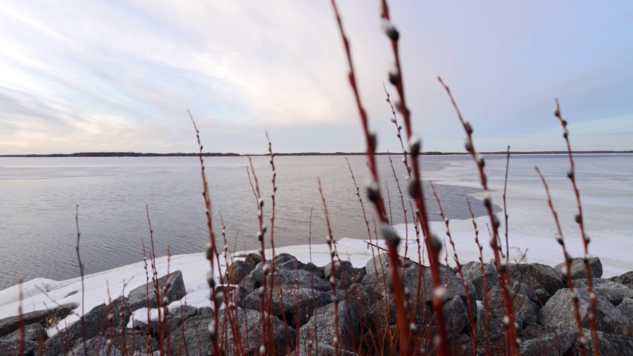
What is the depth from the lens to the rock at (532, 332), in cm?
363.9
